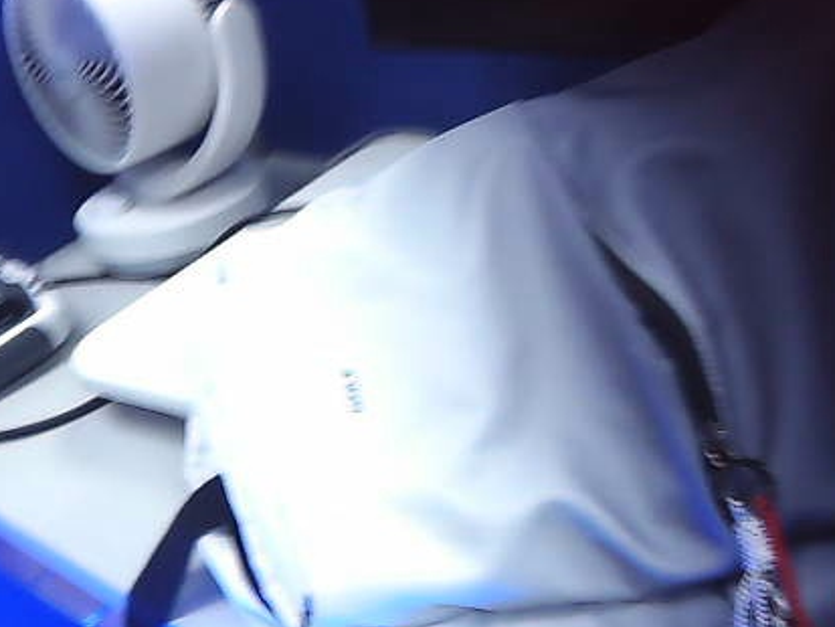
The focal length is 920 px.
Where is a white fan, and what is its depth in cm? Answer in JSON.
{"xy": [134, 47], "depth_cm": 80.9}
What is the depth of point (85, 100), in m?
0.92
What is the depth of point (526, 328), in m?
0.44
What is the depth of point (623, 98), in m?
0.47
